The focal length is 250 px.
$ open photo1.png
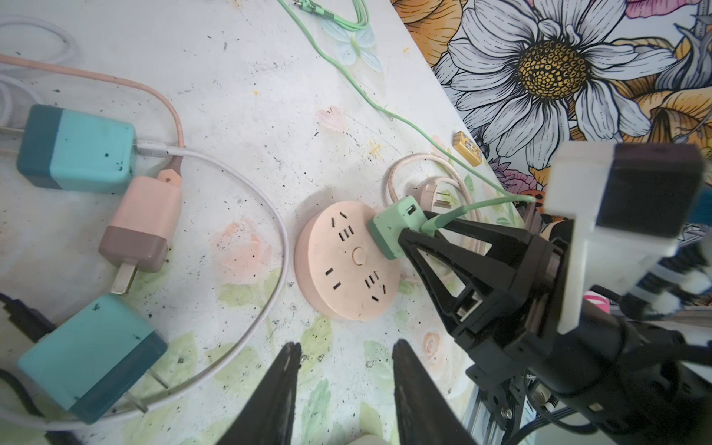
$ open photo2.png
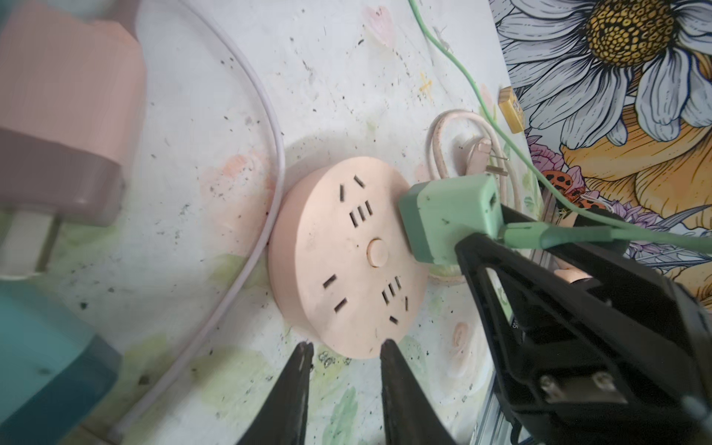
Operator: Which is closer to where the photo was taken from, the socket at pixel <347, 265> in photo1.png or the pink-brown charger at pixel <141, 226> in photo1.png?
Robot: the pink-brown charger
